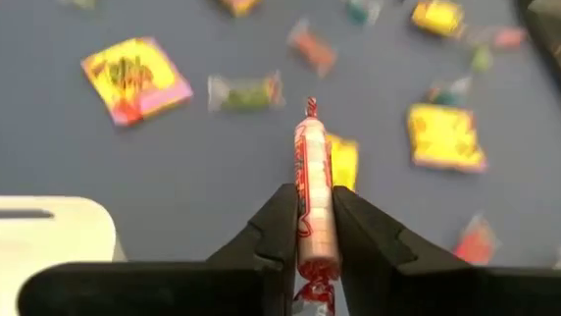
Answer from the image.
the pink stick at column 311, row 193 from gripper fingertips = 0.4 inches
